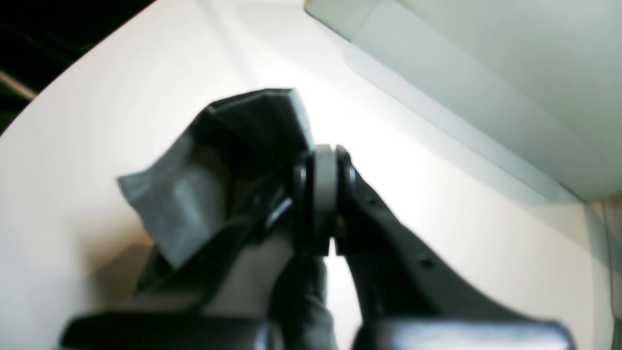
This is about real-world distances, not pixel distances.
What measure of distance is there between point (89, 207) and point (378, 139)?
38.1 cm

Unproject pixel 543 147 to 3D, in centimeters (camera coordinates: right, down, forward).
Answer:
(44.5, -6.0, 51.2)

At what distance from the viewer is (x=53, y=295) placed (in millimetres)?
222

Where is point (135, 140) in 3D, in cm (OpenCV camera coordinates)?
(-20.7, -4.3, 30.0)

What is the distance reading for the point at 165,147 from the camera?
1.005 feet

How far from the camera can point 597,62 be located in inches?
14.75

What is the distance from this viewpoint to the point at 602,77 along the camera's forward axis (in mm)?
386

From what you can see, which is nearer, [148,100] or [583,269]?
[148,100]

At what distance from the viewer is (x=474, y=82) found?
1.526ft

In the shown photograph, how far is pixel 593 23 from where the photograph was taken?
0.341 meters

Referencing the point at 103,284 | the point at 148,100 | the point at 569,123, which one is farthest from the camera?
the point at 569,123

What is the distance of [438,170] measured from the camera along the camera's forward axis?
0.449m

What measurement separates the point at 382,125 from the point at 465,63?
0.176m

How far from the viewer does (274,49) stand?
436 millimetres

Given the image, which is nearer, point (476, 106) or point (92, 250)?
point (92, 250)

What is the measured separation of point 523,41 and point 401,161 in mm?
248

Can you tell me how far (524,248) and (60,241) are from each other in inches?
24.53

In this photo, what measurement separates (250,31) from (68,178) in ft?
1.078

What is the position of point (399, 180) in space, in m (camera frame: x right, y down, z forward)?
(0.128, 0.004, 0.409)

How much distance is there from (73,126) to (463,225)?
52.9cm

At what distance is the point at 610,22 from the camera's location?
13.12 inches

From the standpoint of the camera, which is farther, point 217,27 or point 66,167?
point 217,27

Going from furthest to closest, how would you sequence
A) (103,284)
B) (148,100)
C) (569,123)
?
(569,123) → (148,100) → (103,284)
